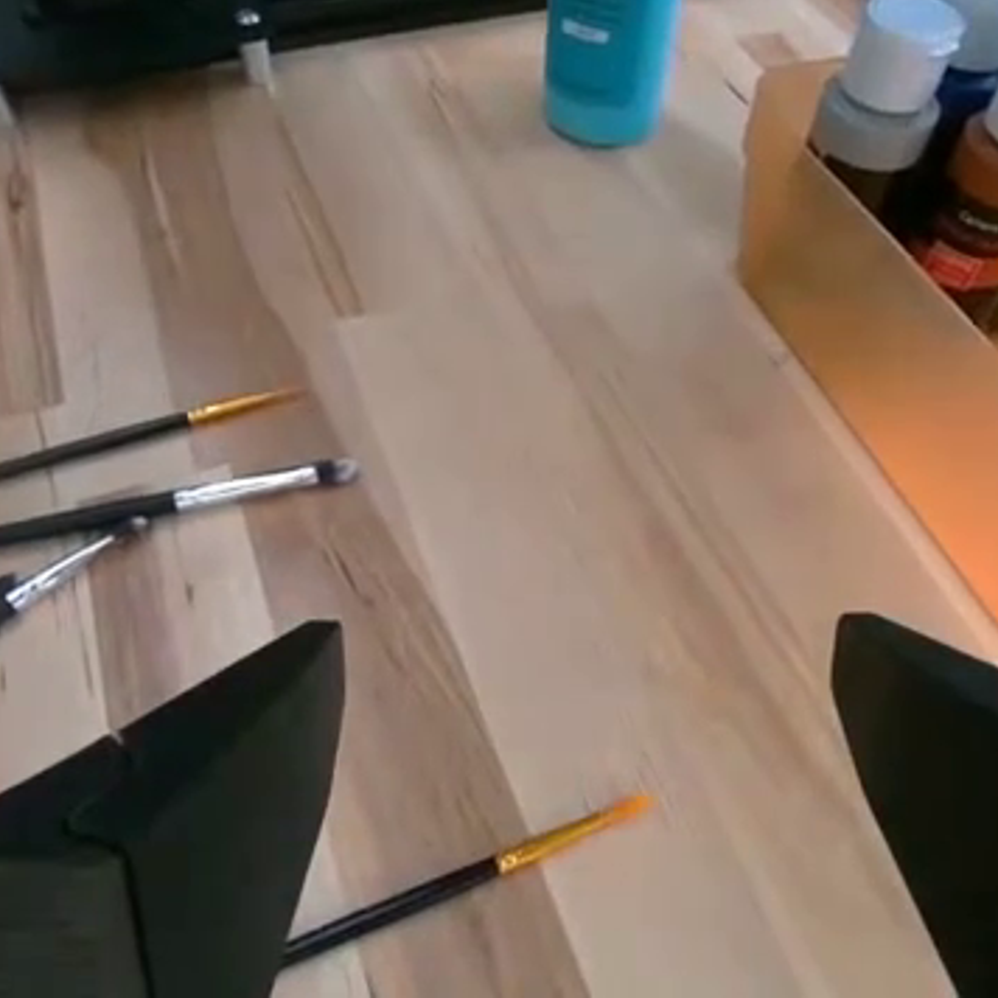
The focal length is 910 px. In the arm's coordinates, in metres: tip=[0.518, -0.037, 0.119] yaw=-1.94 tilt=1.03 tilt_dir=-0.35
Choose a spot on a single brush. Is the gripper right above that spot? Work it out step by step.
Single brush: pixel (458, 884)
Spot straight below the gripper: (577, 910)
Gap right in the image ≈ -0.027 m
Gap up in the image ≈ 0.005 m
Image right, in the arm's axes = (cos(yaw), sin(yaw)) = (cos(-1.94), sin(-1.94)) = (-0.361, -0.933)
Image up, in the arm's axes = (-sin(yaw), cos(yaw)) = (0.933, -0.361)
Move = gap right * image right + gap up * image up = -0.027 * (-0.361, -0.933) + 0.005 * (0.933, -0.361) = (0.014, 0.023) m
Goal = tip + move = (0.518, -0.037) + (0.014, 0.023) = (0.532, -0.014) m
Length of the move = sqrt(0.014^2 + 0.023^2) = 0.027 m
Lined up (within 0.02 m)? 0.027 >= 0.02, so no
